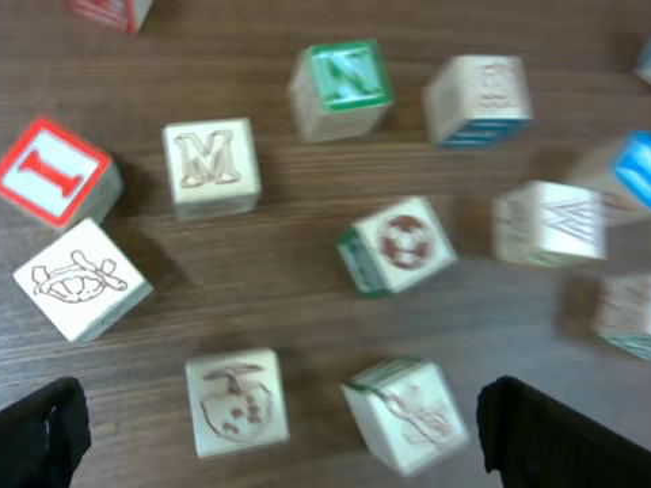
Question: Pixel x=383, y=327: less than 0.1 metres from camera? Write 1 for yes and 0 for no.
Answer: 0

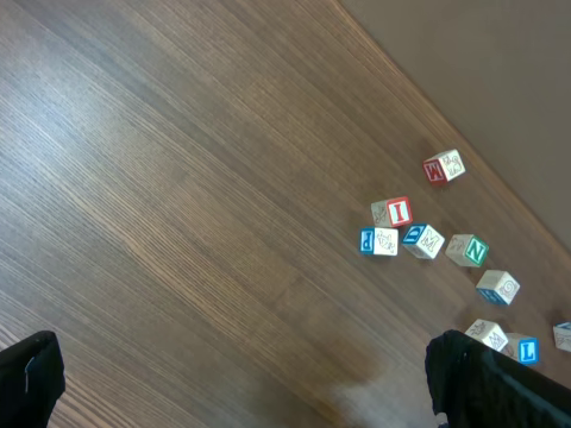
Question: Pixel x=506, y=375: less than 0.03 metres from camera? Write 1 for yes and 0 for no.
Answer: 0

